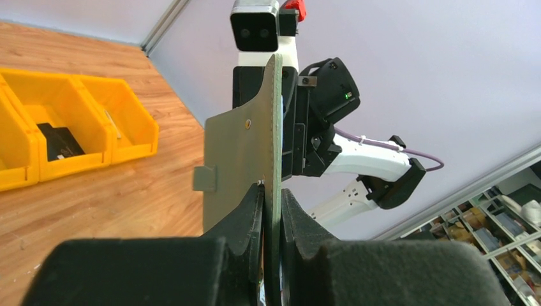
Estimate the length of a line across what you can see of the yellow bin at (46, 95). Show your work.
Physical size ≈ 18.4 cm
Edge pixels: (40, 73), (81, 171)
Apparent size = √((81 − 40)² + (171 − 73)²) = 106 px
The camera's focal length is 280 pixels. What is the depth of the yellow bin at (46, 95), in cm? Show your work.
Depth = focal length × physical size / apparent size = 280 × 18.4 / 106 = 48.6 cm
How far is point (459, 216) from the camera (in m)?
5.737
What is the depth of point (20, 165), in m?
0.395
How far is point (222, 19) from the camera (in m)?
0.888
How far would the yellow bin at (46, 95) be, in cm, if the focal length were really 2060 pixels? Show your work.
Depth = focal length × physical size / apparent size = 2060 × 18.4 / 106 = 357.6 cm
